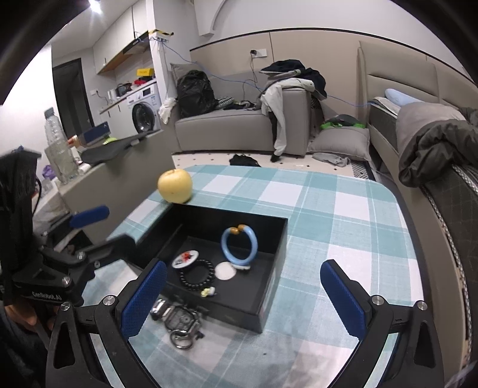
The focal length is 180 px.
Depth to the red flag, please. Tell me briefly. -> 24.8 cm from the camera.
Can I get the width of the white disc? Tell me briefly. -> Something like 2.7 cm.
How far apart are the yellow apple at (175, 186) and the table at (344, 209) in real space, point to point? Answer in a sentence. -> That's roughly 32.9 cm.
What depth does the camera see the steel wristwatch at? Tell me briefly. -> Maybe 17.8 cm.
